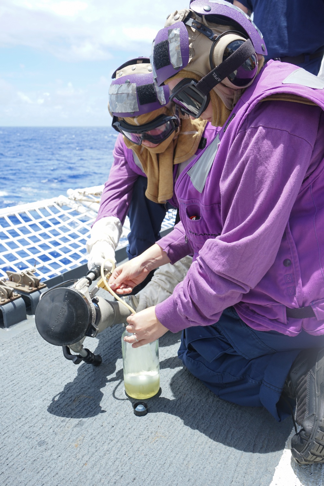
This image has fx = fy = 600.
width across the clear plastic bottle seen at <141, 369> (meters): 0.1
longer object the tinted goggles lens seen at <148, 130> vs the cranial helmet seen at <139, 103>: cranial helmet
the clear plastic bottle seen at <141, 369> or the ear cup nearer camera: ear cup
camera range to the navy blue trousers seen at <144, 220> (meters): 2.1
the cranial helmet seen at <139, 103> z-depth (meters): 1.7
